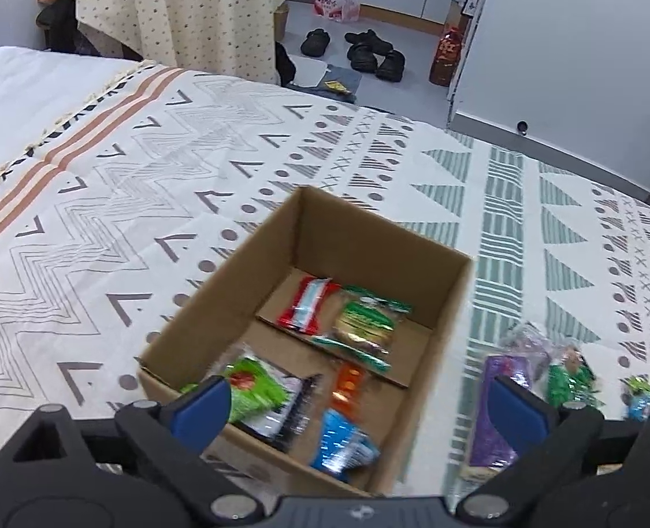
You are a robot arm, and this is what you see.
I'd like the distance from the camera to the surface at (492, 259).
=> Estimated at 17.7in.
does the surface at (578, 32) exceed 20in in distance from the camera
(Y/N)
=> Y
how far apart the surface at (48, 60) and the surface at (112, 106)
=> roughly 13.7in
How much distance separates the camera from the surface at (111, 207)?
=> Somewhere near 17.3in.
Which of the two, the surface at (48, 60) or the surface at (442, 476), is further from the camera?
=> The surface at (48, 60) is farther.
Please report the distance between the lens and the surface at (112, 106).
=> Around 23.5in.
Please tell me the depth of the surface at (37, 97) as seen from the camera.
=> Approximately 23.9in.
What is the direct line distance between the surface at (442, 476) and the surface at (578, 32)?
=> Estimated: 58.4in.
